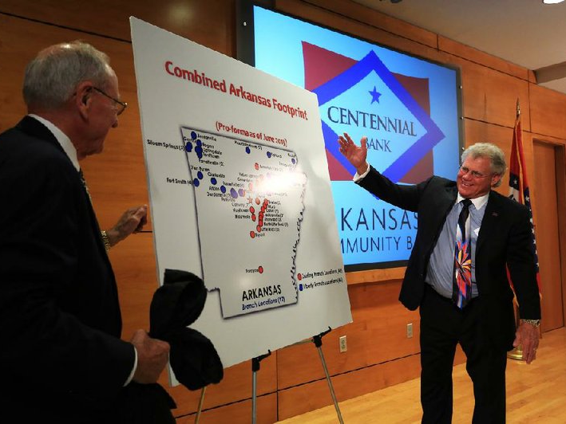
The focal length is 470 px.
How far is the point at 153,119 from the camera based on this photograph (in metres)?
1.46

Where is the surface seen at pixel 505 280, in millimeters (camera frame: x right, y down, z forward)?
(1073, 329, 2314)

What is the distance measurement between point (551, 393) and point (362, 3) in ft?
10.6

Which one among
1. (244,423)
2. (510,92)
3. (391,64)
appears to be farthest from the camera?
(510,92)

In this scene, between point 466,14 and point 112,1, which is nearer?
point 112,1

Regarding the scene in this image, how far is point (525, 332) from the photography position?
228cm

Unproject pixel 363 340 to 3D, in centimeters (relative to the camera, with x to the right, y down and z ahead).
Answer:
(60, 96, 356)

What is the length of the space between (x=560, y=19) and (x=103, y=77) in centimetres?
426

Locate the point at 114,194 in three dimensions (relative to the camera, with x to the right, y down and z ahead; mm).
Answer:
(-870, -93, 2425)

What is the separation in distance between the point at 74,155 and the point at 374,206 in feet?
9.06

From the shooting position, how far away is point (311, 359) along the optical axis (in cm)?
318

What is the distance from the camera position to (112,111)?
46.4 inches

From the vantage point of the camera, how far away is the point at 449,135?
419 cm

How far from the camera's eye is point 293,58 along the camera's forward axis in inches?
124

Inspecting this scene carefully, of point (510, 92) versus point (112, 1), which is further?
point (510, 92)

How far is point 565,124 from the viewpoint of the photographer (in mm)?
5826

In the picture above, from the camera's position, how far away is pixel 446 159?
4.15 m

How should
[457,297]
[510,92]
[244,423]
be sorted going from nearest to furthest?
[457,297]
[244,423]
[510,92]

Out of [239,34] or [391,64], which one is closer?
[239,34]

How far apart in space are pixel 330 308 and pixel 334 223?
379 millimetres

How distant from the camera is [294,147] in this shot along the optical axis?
6.61 ft

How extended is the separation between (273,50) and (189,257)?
196 cm

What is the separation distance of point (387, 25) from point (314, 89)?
108cm
